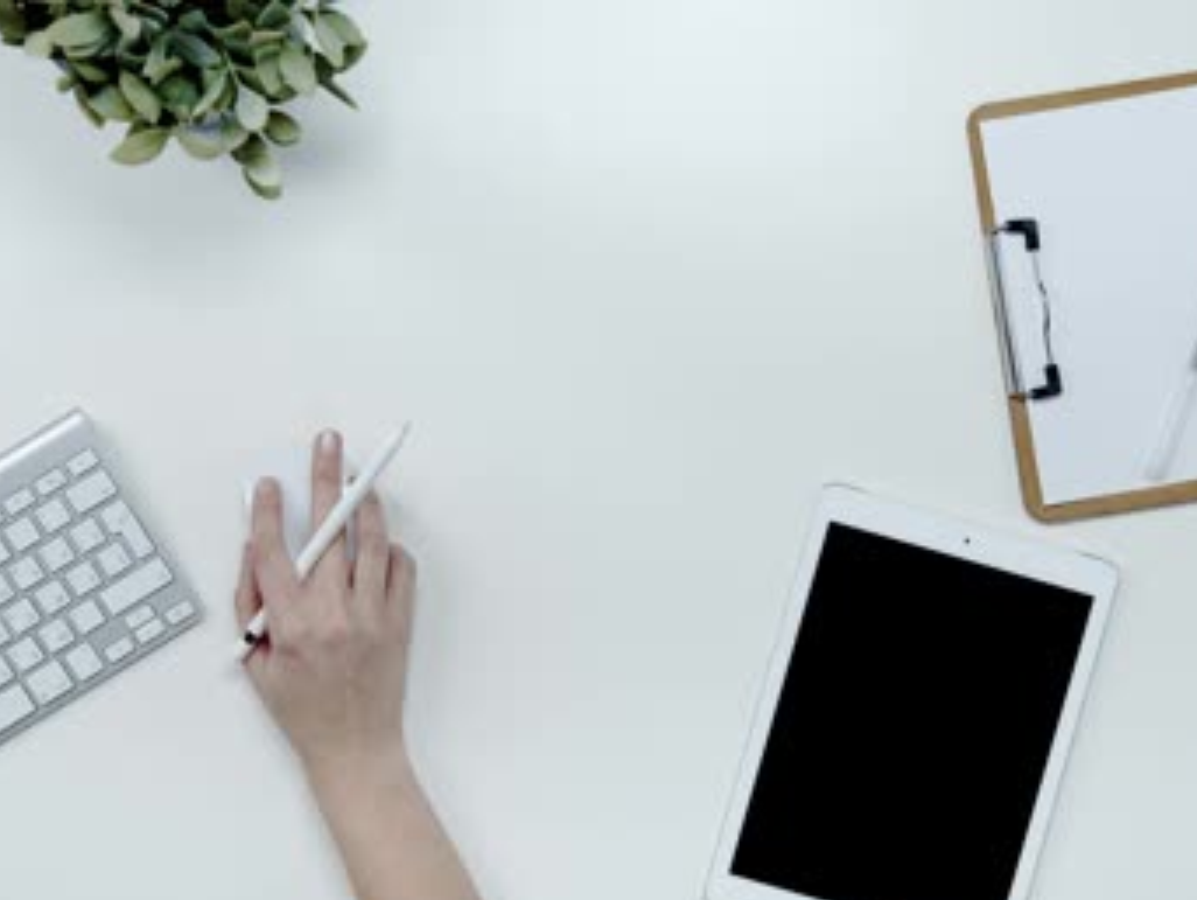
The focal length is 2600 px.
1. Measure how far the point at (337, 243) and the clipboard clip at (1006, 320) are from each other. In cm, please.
~38 cm
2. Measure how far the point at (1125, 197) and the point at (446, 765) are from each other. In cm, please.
~50 cm
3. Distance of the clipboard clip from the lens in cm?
~147 cm
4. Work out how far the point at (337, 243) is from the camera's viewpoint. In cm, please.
~146 cm
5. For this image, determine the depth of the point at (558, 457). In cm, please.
~146 cm
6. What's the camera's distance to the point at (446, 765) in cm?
~146 cm
